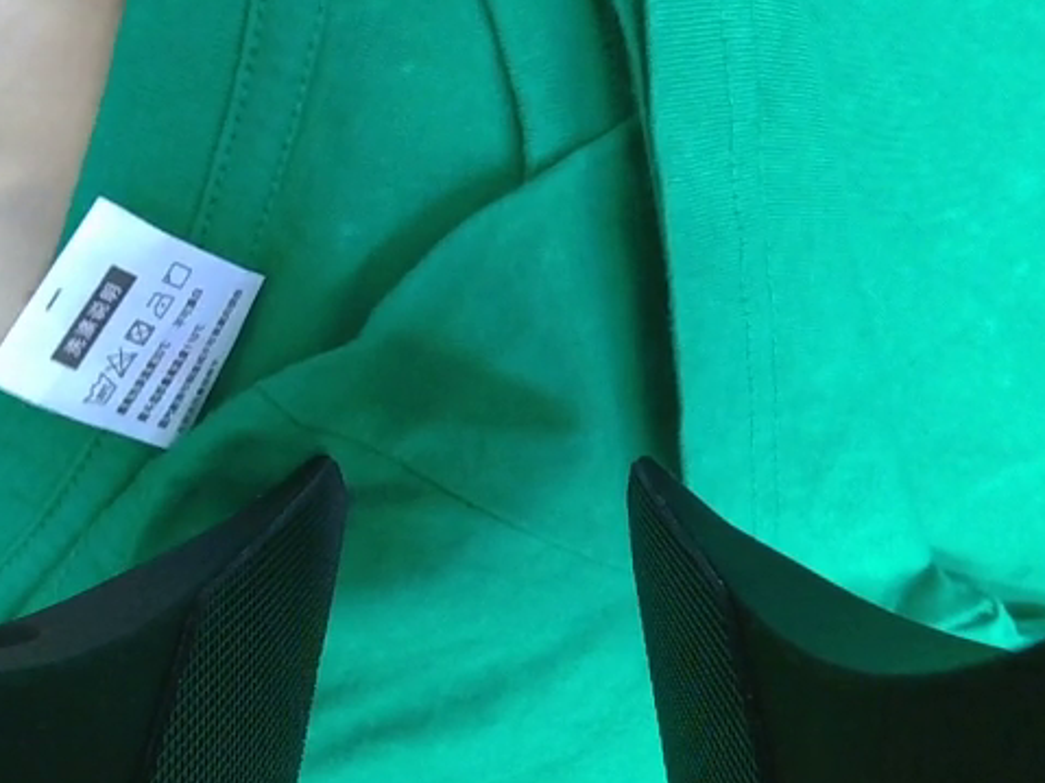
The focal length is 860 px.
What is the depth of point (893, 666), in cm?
6.1
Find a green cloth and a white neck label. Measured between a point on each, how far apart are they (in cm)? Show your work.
Green cloth: at (769, 164), depth ≈ 15.0 cm
White neck label: at (121, 343), depth ≈ 12.5 cm
Offset across the image ≈ 10.8 cm
Depth offset = 15.0 - 12.5 = 2.5 cm
Distance = sqrt(offset across the image^2 + depth offset^2) = sqrt(10.8^2 + 2.5^2) = 11.1 cm
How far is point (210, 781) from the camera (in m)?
0.085
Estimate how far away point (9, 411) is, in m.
0.130
